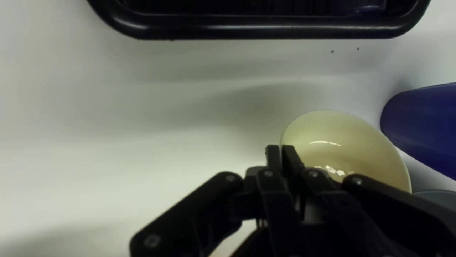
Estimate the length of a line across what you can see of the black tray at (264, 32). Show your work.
Real size ≈ 22.2 cm
Opposite edges: (102, 20), (419, 20)
Size in pixels = 419 - 102 = 317 px
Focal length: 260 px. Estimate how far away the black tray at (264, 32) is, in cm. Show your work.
Distance from the camera = focal length · real size / size in pixels = 260 · 22.2 / 317 = 18.2 cm
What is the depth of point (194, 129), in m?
0.204
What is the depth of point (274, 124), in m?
0.218
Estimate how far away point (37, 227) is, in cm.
19.2
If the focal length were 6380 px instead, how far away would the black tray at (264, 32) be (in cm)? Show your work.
Distance from the camera = focal length · real size / size in pixels = 6380 · 22.2 / 317 = 446.8 cm
